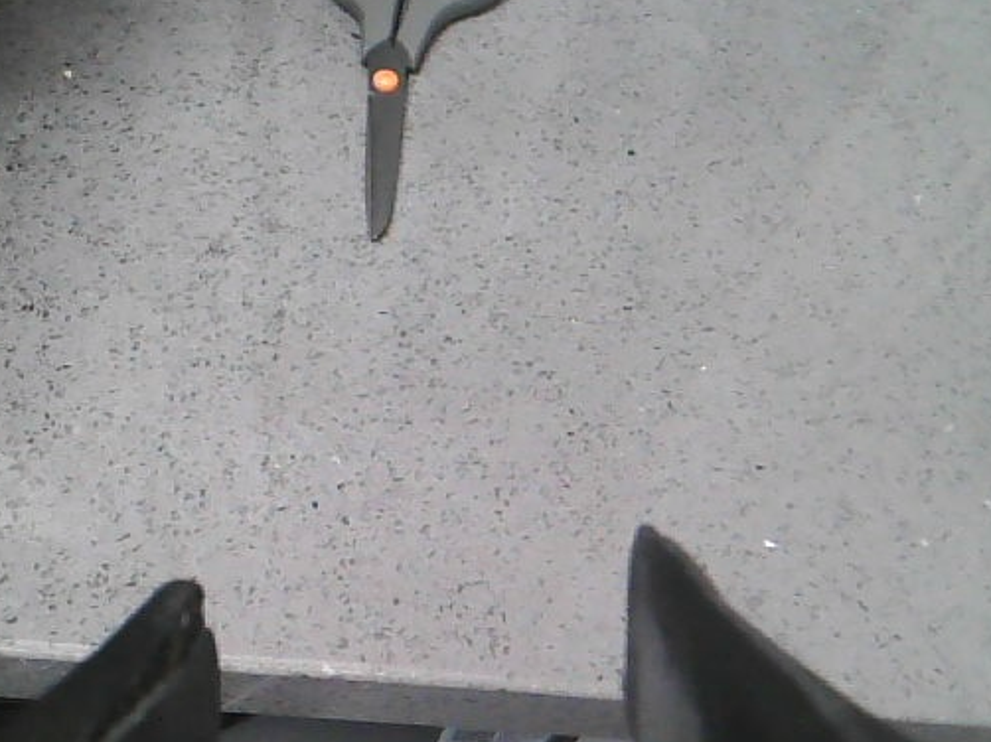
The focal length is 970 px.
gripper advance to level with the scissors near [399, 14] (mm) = 349
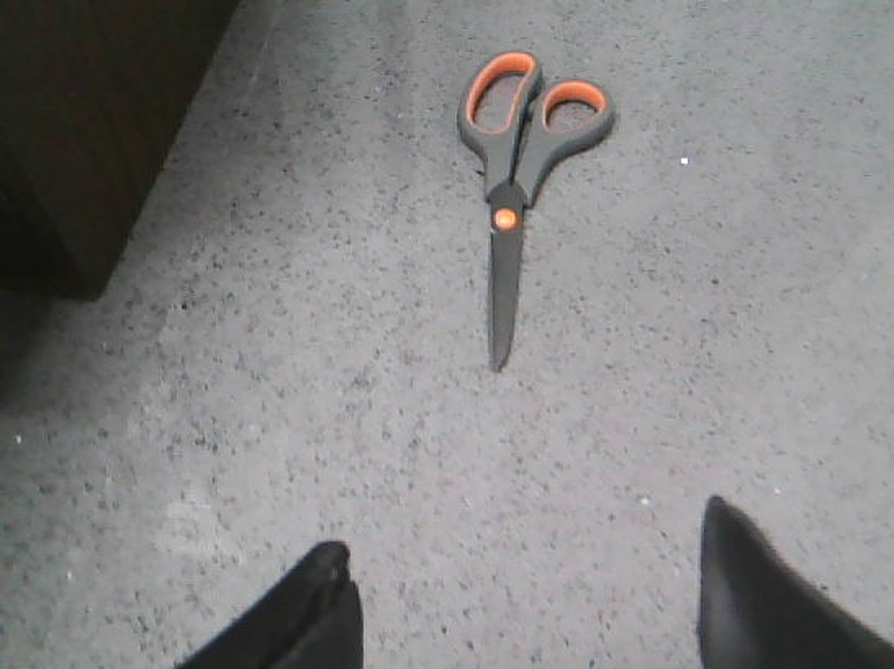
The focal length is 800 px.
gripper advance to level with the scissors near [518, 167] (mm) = 308
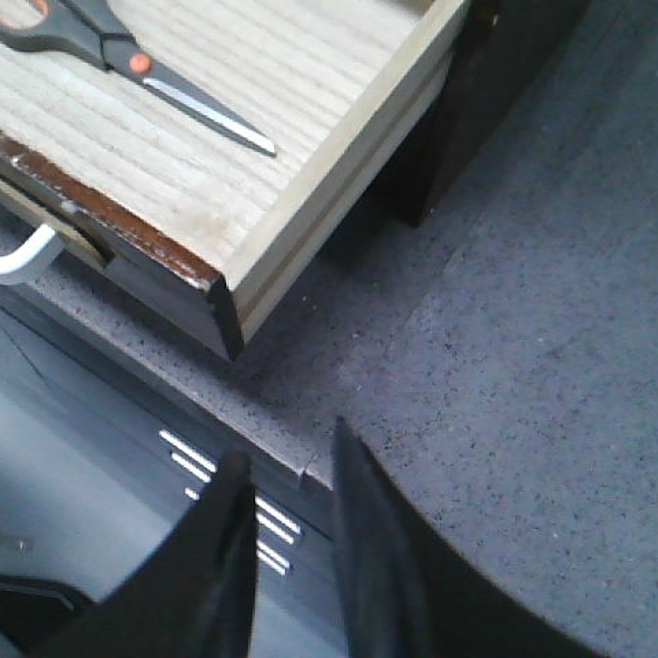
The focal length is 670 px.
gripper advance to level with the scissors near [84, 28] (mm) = 262
